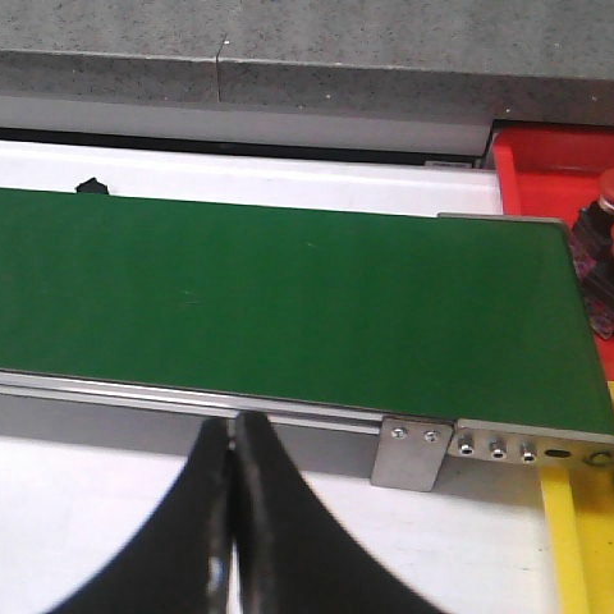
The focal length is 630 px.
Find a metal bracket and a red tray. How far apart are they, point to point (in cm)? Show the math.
Metal bracket: at (413, 450), depth ~ 32.2 cm
Red tray: at (543, 160), depth ~ 52.2 cm
Gap in the image plane ~ 24.9 cm
Depth gap = 52.2 - 32.2 = 20.0 cm
Straight-line distance = sqrt(gap in the image plane**2 + depth gap**2) = sqrt(24.9**2 + 20.0**2) = 31.9 cm
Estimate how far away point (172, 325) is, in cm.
35.1
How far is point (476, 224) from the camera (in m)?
0.394
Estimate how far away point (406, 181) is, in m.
0.538
